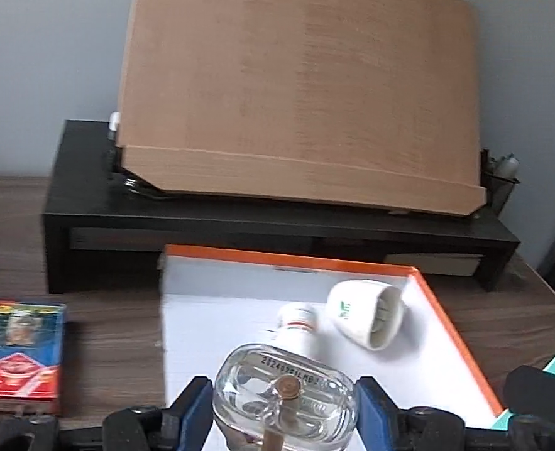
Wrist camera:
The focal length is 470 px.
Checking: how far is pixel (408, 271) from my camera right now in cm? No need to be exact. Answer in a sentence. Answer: The camera is 43 cm from pixel (408, 271).
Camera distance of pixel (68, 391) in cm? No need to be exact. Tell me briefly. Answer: 28 cm from the camera.
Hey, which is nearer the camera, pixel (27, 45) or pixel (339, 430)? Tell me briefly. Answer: Going with pixel (339, 430).
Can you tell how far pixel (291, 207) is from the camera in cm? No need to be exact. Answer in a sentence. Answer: I'd say 41 cm.
